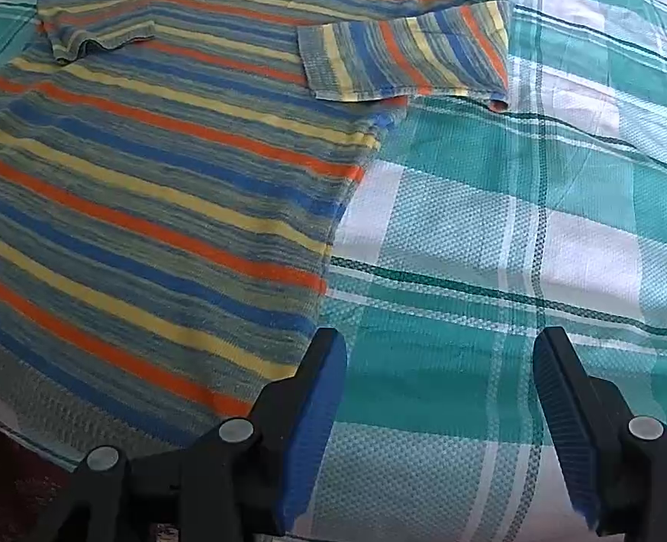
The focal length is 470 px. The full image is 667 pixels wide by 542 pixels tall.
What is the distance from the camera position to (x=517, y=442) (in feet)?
0.640

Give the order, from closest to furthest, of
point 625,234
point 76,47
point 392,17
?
1. point 625,234
2. point 76,47
3. point 392,17

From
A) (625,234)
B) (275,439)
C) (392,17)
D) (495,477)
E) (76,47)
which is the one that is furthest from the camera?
(392,17)

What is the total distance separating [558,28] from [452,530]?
17.66 inches

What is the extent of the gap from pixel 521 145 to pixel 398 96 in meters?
0.097

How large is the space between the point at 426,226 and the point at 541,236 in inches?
2.96

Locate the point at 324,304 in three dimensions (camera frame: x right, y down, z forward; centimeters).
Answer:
(-0.5, 1.8, 24.5)

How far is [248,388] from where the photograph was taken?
0.707 feet

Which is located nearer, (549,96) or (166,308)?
(166,308)

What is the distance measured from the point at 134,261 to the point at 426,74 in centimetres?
24.9

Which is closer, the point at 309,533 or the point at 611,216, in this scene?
the point at 309,533

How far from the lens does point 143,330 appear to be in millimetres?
228

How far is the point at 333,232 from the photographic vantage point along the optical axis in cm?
26.6

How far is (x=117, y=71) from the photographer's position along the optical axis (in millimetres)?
321

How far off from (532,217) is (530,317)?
0.239 feet

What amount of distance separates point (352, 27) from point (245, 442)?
369 mm

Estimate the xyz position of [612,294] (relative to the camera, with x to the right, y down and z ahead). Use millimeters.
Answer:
(171, 18, 254)

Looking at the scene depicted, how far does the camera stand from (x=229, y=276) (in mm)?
247

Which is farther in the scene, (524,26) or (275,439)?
(524,26)

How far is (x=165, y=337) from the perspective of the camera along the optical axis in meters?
0.227

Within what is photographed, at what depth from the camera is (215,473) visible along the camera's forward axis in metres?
0.074

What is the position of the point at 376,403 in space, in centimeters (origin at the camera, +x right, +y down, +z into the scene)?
(1.8, 6.2, 21.5)

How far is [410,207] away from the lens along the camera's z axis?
0.907 ft
